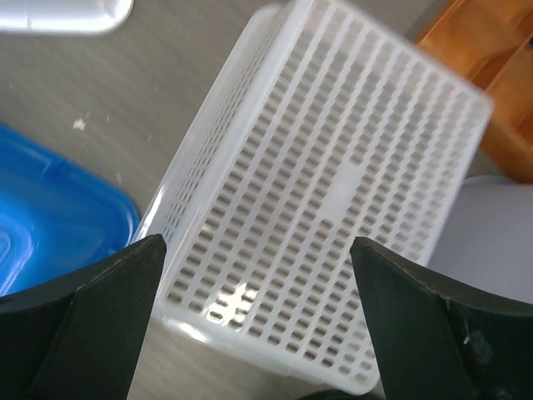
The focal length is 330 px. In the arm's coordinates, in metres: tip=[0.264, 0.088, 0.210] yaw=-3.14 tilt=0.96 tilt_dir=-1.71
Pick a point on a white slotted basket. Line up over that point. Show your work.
White slotted basket: at (330, 137)
Spot straight below the gripper: (235, 237)
Offset right in the image ≈ 0.072 m
Offset up in the image ≈ 0.077 m
Image right, in the arm's axes = (cos(yaw), sin(yaw)) = (cos(-3.14), sin(-3.14)) = (-1.000, -0.002)
Image up, in the arm's axes = (-sin(yaw), cos(yaw)) = (0.002, -1.000)
Move = offset right × image right + offset up × image up = 0.072 × (-1.000, -0.002) + 0.077 × (0.002, -1.000) = (-0.072, -0.077) m
Target = tip + move = (0.264, 0.088) + (-0.072, -0.077) = (0.192, 0.011) m
Length of the move = √((-0.072)² + (-0.077)²) = 0.105 m
Lined up before the move (within 0.02 m)? 0.105 ≥ 0.02, so no
